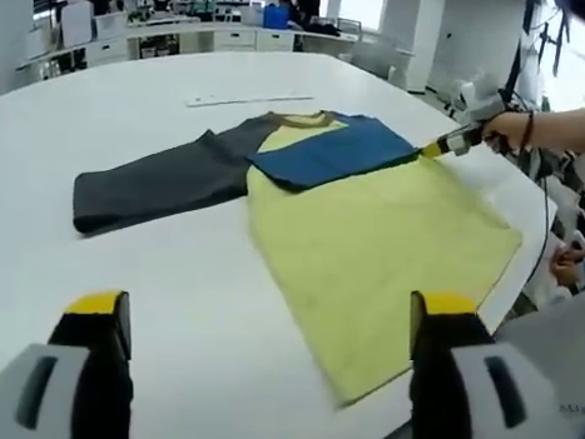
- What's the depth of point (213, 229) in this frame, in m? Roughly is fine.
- 0.25 metres.
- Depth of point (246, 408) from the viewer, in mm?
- 143 millimetres.
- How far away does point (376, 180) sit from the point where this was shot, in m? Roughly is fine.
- 0.35 metres.
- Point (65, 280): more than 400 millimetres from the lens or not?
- No.
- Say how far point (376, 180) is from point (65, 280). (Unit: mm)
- 386 millimetres.
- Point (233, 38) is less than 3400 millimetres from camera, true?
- Yes.
